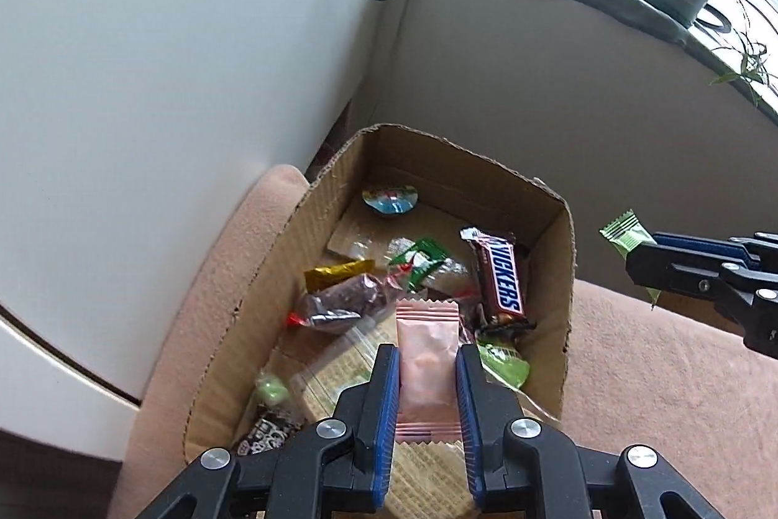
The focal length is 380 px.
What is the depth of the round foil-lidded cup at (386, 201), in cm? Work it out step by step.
True span ~ 3.9 cm
Edges: (365, 204), (417, 199)
Span in the image = sqrt((417 - 365)**2 + (204 - 199)**2) = 52 px
Depth = focal length * true span / span in the image = 380 * 3.9 / 52 = 28.5 cm
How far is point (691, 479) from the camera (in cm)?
23.9
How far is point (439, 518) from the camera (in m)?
0.14
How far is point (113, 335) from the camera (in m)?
0.15
